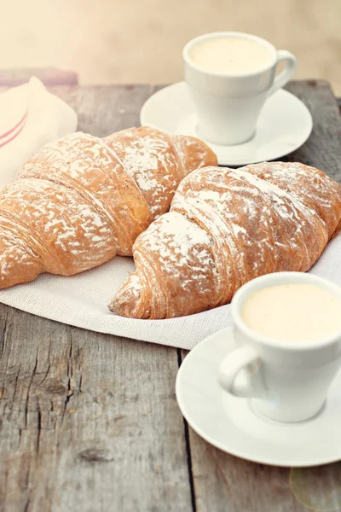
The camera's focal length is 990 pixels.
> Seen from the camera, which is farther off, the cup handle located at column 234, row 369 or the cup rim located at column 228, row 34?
The cup rim
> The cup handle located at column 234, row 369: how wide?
20 mm
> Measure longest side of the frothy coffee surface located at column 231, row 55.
61 mm
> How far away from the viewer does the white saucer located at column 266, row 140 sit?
747 mm
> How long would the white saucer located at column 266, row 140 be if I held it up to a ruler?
131 mm
